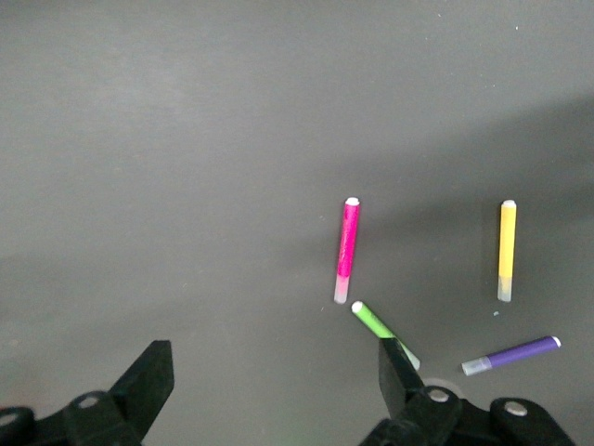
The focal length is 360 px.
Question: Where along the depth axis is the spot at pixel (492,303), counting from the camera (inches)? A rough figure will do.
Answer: About 18 inches.

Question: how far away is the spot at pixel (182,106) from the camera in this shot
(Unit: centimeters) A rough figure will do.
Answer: I'd estimate 38 centimeters.

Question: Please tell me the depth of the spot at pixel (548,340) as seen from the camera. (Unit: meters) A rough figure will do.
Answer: 0.48 meters, roughly.

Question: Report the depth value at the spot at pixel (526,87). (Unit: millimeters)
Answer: The camera is 383 millimeters from the spot at pixel (526,87).

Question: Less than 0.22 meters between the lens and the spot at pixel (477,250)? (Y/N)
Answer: N

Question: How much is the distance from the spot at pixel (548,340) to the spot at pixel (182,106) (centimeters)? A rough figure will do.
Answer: That's roughly 55 centimeters.

